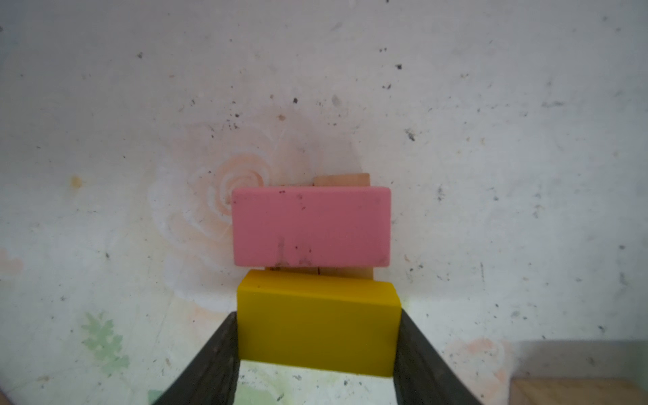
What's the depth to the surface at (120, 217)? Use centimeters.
11.9 cm.
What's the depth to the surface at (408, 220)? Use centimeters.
11.4 cm.
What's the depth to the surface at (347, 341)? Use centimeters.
8.3 cm.
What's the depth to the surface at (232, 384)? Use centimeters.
8.4 cm.
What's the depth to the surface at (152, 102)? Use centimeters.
11.4 cm.
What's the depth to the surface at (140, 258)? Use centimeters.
12.1 cm.
